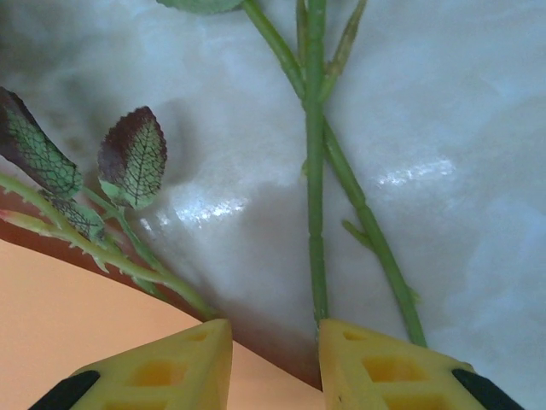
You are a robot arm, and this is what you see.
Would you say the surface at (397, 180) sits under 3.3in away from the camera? No.
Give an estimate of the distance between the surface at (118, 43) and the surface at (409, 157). 3.9in.
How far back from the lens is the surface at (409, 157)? 4.1in.
